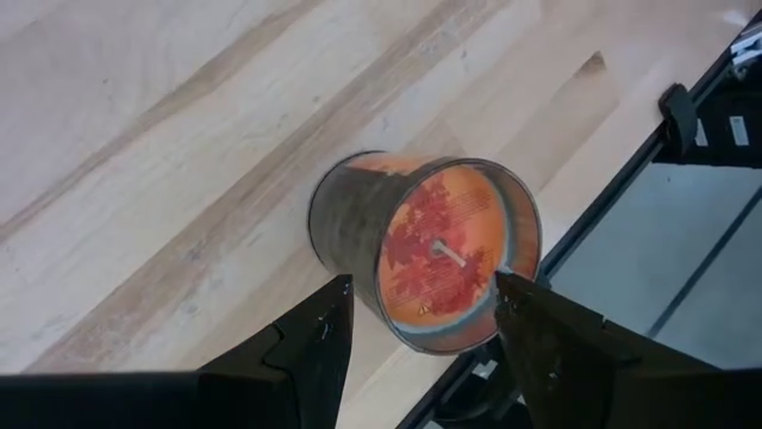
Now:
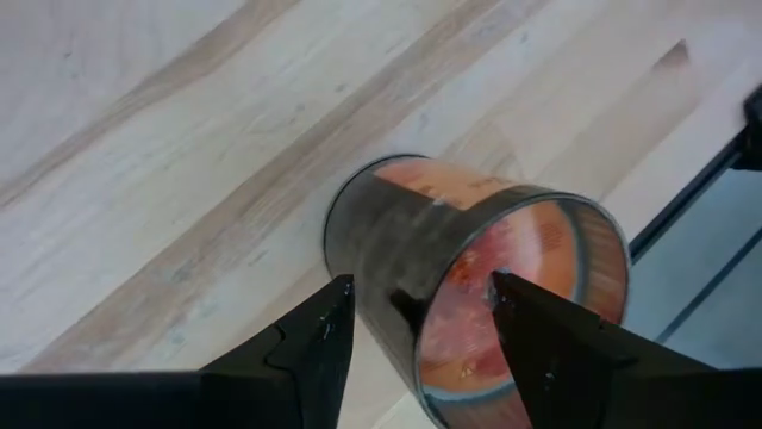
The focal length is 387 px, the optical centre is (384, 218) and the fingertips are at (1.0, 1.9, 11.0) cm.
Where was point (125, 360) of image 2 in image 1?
[147, 327]
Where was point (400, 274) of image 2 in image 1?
[363, 225]
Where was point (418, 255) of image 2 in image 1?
[375, 210]
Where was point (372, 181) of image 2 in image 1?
[345, 171]
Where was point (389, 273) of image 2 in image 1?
[356, 226]
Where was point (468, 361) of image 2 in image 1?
[424, 300]
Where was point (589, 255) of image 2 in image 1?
[514, 214]
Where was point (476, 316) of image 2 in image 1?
[428, 263]
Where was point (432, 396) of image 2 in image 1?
[400, 329]
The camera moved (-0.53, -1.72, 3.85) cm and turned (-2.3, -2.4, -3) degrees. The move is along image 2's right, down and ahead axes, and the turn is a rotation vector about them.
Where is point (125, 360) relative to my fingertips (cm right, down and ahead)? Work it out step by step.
Match in image 1: (147, 327)
Lens distortion: small
Corrected for the turn = (147, 327) rotated by (2.3, 2.4, 3) degrees = (166, 296)
Disparity in y = 296 − 360 = -64 px
Pixels from centre = 296 − 218 = 78 px
Depth = (focal length × move down − pixels from centre × move ahead) ÷ disparity = (387 × (-1.72) − 78 × 3.85) ÷ (-64) = (-665.64 − 300.3) ÷ (-64) = -965.94 ÷ (-64) = 15.1 cm
Right of the camera = (x − centre x) × depth ÷ focal length = (125 − 384) × 15.1 ÷ 387 = -10.1 cm
Down from the camera = (y − centre y) × depth ÷ focal length = (360 − 218) × 15.1 ÷ 387 = 5.5 cm
From the fingertips = (right, down, depth) − fingertips = (-10.1, 5.5, 15.1) − (1.0, 1.9, 11.0) = (-11.1, 3.6, 4.1) cm
Would the fingertips close on that exact spot? no
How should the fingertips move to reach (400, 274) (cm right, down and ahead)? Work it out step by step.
Match in image 1: (363, 225)
Lens distortion: small
Corrected for the turn = (363, 225) rotated by (2.3, 2.4, 3) degrees = (379, 209)
Disparity in y = 209 − 274 = -65 px
Pixels from centre = 209 − 218 = -9 px
Depth = (focal length × move down − pixels from centre × move ahead) ÷ disparity = (387 × (-1.72) − (-9) × 3.85) ÷ (-65) = (-665.64 − (-34.65)) ÷ (-65) = -630.99 ÷ (-65) = 9.7 cm
Right of the camera = (x − centre x) × depth ÷ focal length = (400 − 384) × 9.7 ÷ 387 = 0.4 cm
Down from the camera = (y − centre y) × depth ÷ focal length = (274 − 218) × 9.7 ÷ 387 = 1.4 cm
From the fingertips = (right, down, depth) − fingertips = (0.4, 1.4, 9.7) − (1.0, 1.9, 11.0) = (-0.6, -0.5, -1.3) cm
Would the fingertips close on that exact spot? yes
